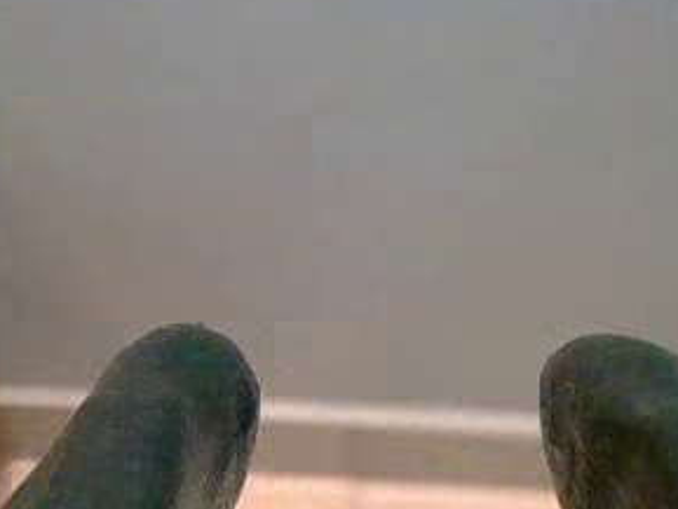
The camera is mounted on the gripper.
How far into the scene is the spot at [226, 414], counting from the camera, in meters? 0.083 meters
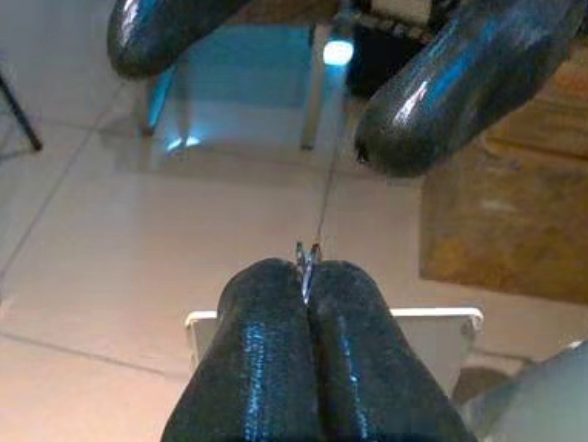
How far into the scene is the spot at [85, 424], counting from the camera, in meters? 0.868 meters
